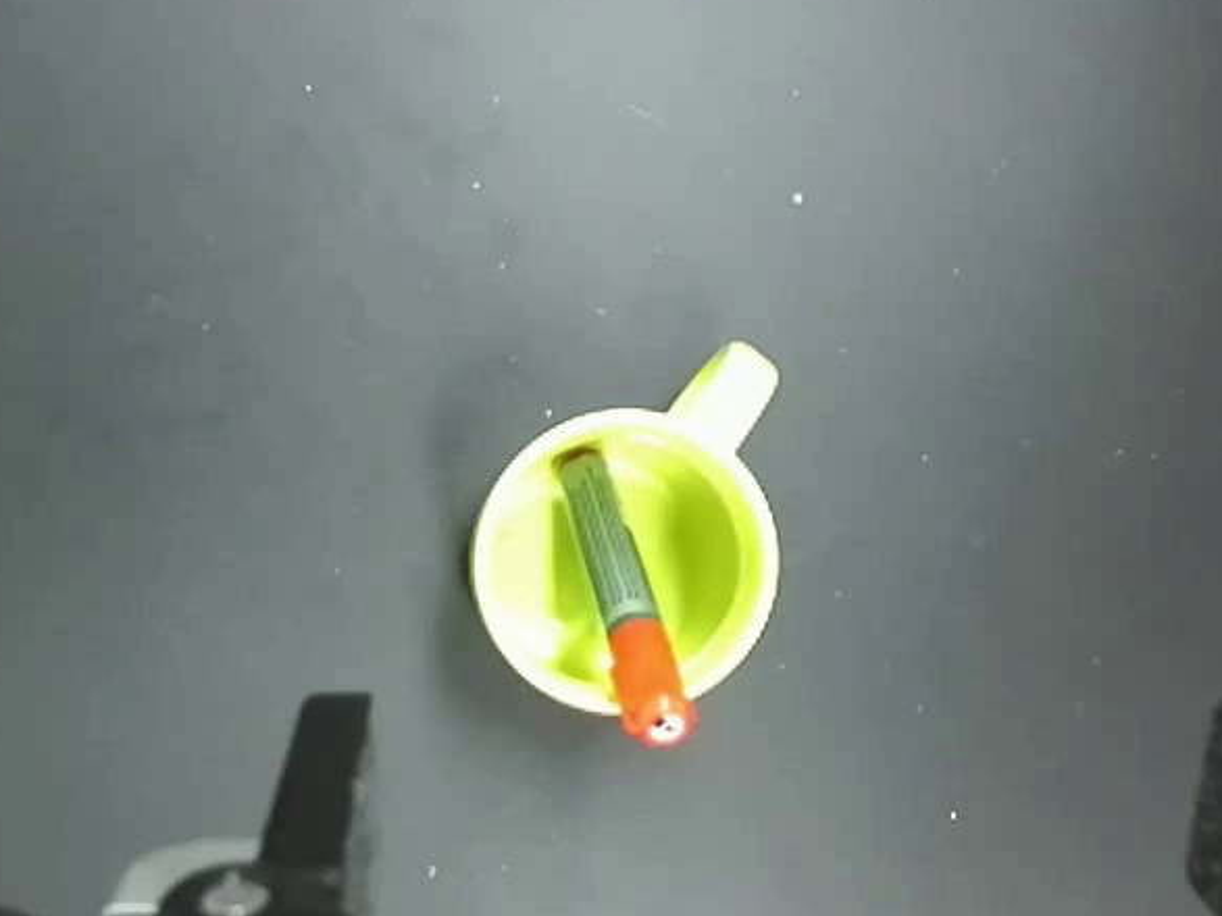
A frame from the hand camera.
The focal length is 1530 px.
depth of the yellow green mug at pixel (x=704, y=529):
0.46m
